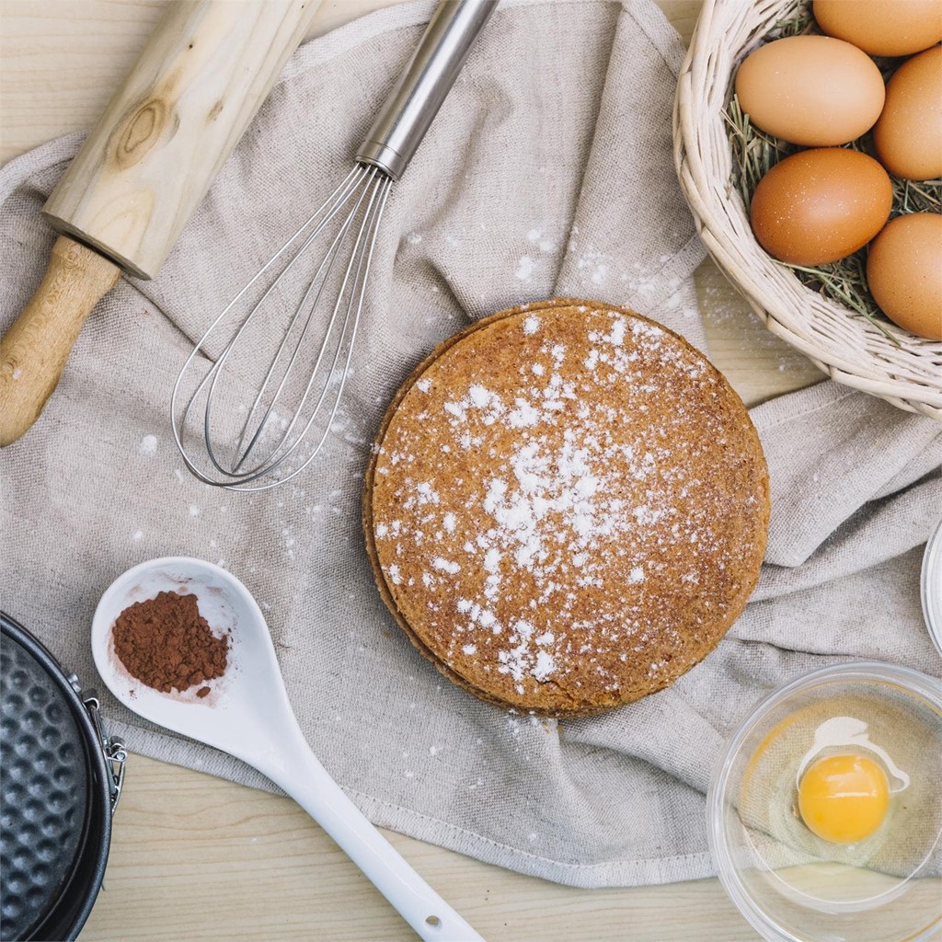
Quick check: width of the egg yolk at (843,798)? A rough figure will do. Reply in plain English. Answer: 4 cm or so.
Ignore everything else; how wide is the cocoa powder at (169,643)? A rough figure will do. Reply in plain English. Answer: Somewhere near 5 cm.
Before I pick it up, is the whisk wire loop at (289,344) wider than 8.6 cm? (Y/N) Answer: N.
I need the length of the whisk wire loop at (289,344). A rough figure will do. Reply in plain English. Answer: That's around 15 cm.
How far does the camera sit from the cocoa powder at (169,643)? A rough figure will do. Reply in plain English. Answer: The cocoa powder at (169,643) sits about 56 cm away.
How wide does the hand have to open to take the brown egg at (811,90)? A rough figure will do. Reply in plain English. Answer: Something like 4 cm.
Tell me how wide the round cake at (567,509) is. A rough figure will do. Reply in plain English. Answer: Something like 16 cm.
